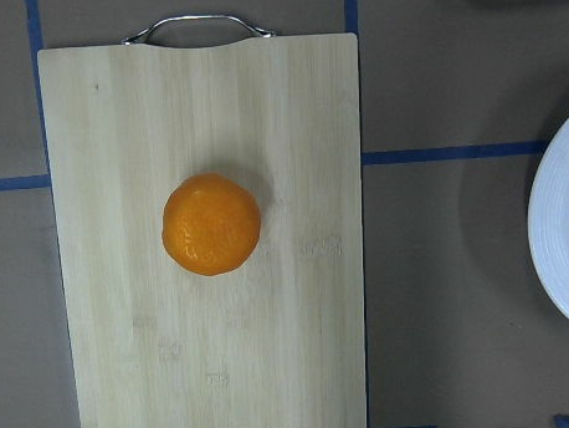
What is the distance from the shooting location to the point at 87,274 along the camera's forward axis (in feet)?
1.523

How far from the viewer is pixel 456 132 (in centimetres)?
46.2

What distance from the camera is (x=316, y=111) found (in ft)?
1.479

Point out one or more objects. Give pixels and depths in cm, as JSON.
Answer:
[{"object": "orange", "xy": [211, 223], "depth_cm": 39.0}]

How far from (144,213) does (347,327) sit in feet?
0.623

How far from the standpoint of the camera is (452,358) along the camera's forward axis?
48.7cm

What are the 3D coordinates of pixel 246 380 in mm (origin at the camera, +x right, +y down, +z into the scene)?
(-32, 139, 478)

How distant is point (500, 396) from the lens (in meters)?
0.492

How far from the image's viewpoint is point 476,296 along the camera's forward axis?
1.577ft

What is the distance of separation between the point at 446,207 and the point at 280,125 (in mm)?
150

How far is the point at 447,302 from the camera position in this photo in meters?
0.481

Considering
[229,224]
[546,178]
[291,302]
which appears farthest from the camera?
[291,302]

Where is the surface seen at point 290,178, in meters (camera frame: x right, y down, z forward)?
(0.004, -0.028, 0.457)

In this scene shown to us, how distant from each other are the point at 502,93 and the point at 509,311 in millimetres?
178

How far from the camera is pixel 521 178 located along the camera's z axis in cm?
46.9

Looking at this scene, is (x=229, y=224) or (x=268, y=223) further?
(x=268, y=223)

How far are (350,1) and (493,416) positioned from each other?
36.3 cm

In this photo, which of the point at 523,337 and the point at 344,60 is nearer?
the point at 344,60
